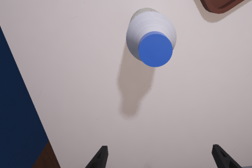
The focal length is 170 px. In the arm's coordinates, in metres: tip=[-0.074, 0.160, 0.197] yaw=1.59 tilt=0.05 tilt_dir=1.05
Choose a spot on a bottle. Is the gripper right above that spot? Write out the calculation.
Bottle: pixel (152, 41)
Going straight down, the gripper lands at: (146, 57)
Offset right in the picture ≈ -0.002 m
Offset up in the picture ≈ 0.066 m
Picture right, in the arm's axes = (cos(yaw), sin(yaw)) = (cos(1.59), sin(1.59)) = (-0.019, 1.000)
Picture up, in the arm's axes = (-sin(yaw), cos(yaw)) = (-1.000, -0.019)
Move = offset right × picture right + offset up × picture up = -0.002 × (-0.019, 1.000) + 0.066 × (-1.000, -0.019) = (-0.066, -0.003) m
Target = tip + move = (-0.074, 0.160) + (-0.066, -0.003) = (-0.140, 0.157) m
Distance to move = √((-0.066)² + (-0.003)²) = 0.066 m
Lined up (within 0.02 m)? 0.066 ≥ 0.02, so no
